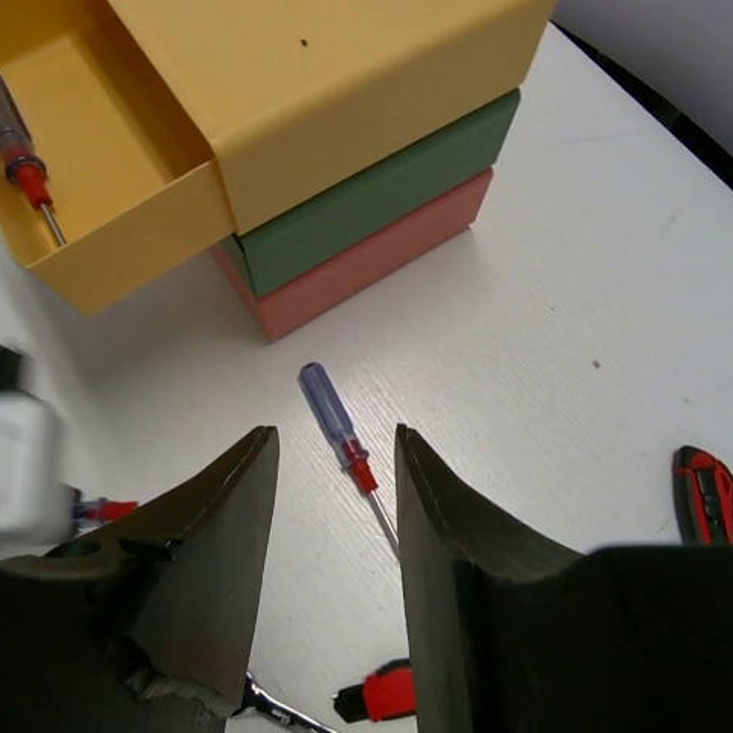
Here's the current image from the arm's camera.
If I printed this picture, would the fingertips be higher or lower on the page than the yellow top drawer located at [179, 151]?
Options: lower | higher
lower
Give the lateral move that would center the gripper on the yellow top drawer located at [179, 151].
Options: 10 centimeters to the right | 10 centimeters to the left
10 centimeters to the left
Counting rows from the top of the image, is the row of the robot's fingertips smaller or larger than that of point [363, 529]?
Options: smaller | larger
smaller
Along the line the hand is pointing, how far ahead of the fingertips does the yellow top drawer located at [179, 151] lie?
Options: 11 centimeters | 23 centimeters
23 centimeters
